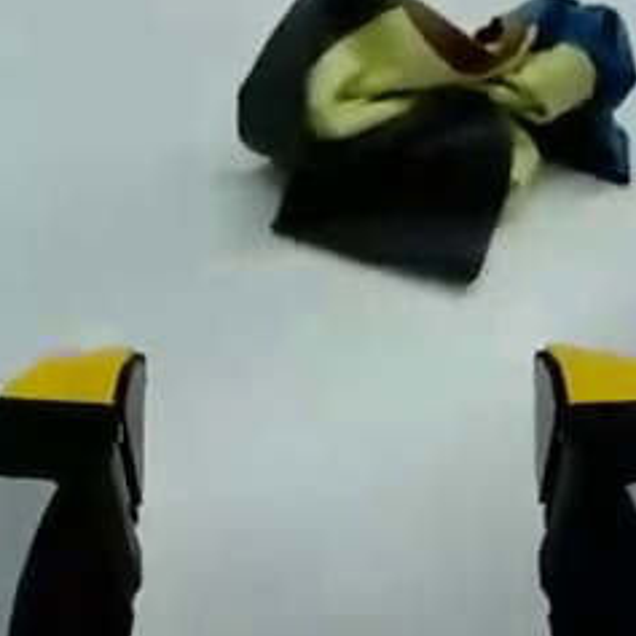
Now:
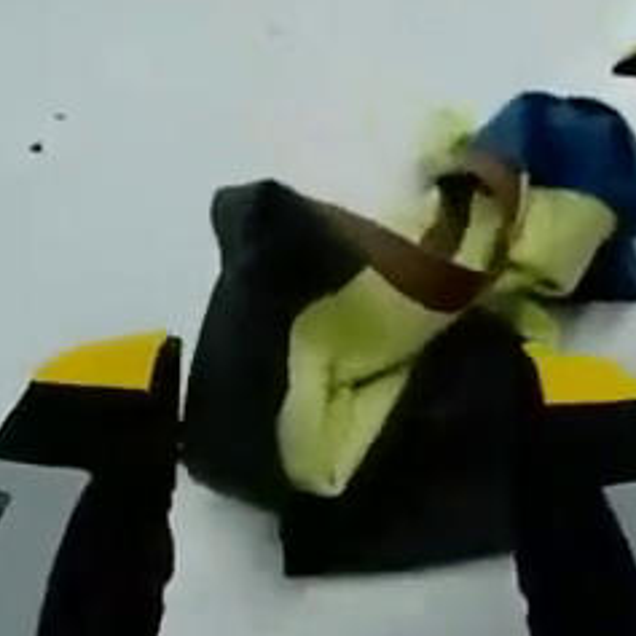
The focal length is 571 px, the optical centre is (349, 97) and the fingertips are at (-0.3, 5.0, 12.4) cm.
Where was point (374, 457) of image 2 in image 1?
[374, 137]
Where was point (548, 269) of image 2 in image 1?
[538, 93]
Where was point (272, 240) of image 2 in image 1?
out of view
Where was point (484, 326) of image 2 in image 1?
[477, 101]
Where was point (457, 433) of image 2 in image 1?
[437, 161]
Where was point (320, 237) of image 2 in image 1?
out of view
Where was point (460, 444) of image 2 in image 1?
[442, 173]
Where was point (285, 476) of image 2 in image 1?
[305, 109]
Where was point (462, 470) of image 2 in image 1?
[436, 206]
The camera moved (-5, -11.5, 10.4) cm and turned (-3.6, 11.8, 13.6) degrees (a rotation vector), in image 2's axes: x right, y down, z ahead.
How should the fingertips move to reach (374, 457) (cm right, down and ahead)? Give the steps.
Match in image 1: (374, 137)
Lens distortion: too large to triangulate
Depth ≈ 16.4 cm
Right of the camera ≈ 0.8 cm
Down from the camera ≈ 12.1 cm
From the fingertips = (right, down, depth) - fingertips = (0.8, 12.1, 16.4) - (-0.3, 5.0, 12.4) = (1.1, 7.1, 4.0) cm
Between the fingers? no
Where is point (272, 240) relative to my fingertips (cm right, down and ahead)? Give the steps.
Match in image 1: out of view, so can't triangulate
Depth ≈ 16.4 cm
Right of the camera = (x - centre x) × depth / focal length = (272 - 349) × 16.4 / 571 = -2.2 cm
Down from the camera = (y - centre y) × depth / focal length = (240 - 97) × 16.4 / 571 = 4.1 cm
From the fingertips = (right, down, depth) - fingertips = (-2.2, 4.1, 16.4) - (-0.3, 5.0, 12.4) = (-1.9, -0.9, 4.0) cm
Between the fingers? no
